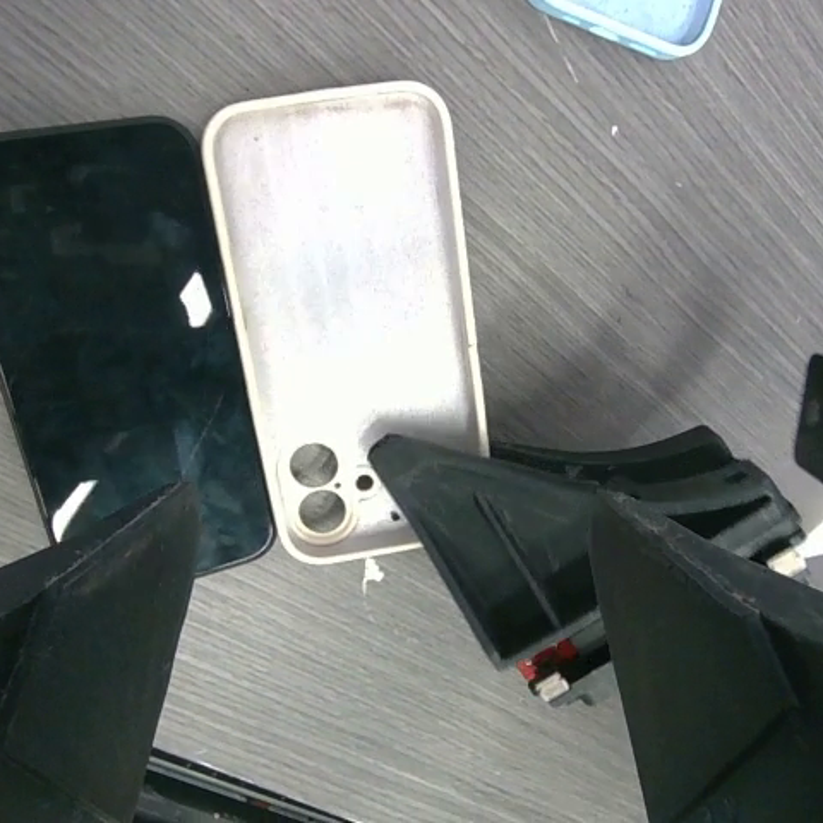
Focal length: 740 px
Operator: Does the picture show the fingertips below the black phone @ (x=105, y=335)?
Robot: Yes
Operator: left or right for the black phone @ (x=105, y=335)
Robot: Left
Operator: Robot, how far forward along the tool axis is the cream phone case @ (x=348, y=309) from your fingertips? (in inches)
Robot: Approx. 4.3 inches
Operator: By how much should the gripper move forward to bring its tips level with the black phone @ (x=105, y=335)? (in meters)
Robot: Approx. 0.083 meters
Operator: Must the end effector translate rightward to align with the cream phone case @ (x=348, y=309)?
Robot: No
